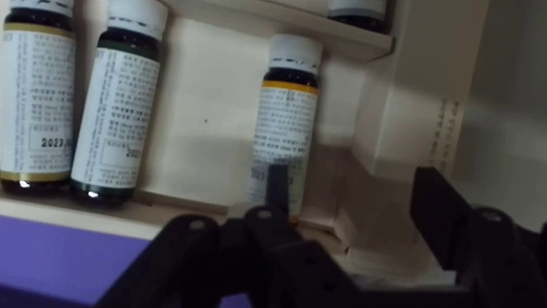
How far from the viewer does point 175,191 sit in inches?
7.40

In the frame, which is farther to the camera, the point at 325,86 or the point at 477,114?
the point at 477,114

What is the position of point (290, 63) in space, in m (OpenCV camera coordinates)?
(0.007, -0.036, 0.170)

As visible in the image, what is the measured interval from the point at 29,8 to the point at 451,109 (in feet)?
0.54

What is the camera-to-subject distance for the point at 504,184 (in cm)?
22.1

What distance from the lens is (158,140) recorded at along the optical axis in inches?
7.26

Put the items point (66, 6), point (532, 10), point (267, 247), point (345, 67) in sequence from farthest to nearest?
point (532, 10) > point (345, 67) > point (66, 6) > point (267, 247)

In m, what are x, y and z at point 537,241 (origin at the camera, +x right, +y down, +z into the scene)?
(0.074, 0.024, 0.122)

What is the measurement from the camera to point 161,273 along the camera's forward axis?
98mm

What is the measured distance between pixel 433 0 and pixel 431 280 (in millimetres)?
130

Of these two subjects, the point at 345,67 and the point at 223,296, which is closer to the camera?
the point at 223,296

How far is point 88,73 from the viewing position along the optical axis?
173 mm

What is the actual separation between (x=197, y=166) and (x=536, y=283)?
0.436ft

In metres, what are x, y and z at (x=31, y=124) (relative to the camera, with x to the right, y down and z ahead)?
(-0.087, -0.011, 0.156)

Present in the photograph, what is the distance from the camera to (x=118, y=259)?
7.33 inches

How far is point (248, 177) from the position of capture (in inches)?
7.57

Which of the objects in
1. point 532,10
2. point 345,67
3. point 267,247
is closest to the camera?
point 267,247

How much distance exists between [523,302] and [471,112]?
149 millimetres

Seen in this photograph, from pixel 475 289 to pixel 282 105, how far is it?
3.76 inches

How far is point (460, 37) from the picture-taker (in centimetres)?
17.7

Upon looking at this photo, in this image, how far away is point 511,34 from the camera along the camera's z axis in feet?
0.70

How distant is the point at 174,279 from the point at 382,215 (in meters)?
0.11

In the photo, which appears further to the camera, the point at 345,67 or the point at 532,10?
the point at 532,10
